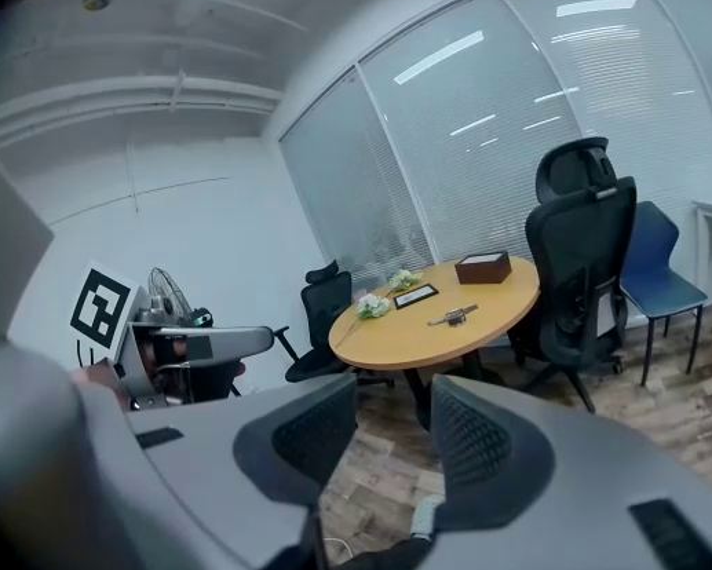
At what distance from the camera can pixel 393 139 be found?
1.211 metres

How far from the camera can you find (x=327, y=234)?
1.942 metres

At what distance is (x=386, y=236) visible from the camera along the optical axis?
5.145 feet

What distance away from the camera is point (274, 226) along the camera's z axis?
1919mm

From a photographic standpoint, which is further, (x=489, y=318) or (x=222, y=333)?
(x=489, y=318)

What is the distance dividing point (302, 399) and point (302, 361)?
1.536m

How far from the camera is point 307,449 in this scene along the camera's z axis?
75 millimetres

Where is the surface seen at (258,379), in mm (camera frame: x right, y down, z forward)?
(-856, 805, 1683)

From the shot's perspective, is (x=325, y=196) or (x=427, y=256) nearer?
(x=427, y=256)

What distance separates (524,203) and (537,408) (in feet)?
4.309

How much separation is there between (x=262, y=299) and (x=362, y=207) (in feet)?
3.850

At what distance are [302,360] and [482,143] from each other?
1.865 m

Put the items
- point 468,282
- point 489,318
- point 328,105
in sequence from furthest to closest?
point 328,105 → point 468,282 → point 489,318

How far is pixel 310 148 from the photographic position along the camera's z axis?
166.8 centimetres

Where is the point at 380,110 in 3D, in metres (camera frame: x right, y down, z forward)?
(0.128, -1.207, 1.169)

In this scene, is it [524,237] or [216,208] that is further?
[216,208]

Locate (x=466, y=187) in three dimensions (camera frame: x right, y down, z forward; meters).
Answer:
(0.654, -0.594, 1.067)

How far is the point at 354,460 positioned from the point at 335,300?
119.3 centimetres

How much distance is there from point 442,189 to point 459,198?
0.125 metres

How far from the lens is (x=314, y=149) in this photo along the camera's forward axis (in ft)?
5.408

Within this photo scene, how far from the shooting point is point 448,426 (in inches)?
3.32

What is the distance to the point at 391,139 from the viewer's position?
3.972 feet

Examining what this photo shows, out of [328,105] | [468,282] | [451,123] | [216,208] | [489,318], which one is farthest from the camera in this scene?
[216,208]
